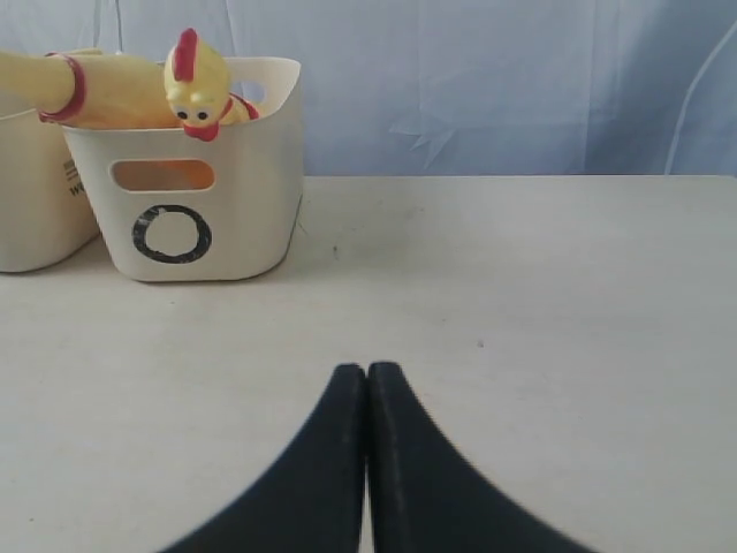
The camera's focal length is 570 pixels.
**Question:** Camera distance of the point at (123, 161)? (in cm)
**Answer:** 43.8 centimeters

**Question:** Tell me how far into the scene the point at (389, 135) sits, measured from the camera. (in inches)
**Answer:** 31.9 inches

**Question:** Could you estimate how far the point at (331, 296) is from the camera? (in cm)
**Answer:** 47.8 centimeters

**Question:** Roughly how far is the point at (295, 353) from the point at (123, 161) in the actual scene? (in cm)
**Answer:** 19.7 centimeters

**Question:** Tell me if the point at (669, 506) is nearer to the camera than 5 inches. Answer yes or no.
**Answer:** no

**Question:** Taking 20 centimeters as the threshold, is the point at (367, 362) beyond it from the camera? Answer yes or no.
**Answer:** yes

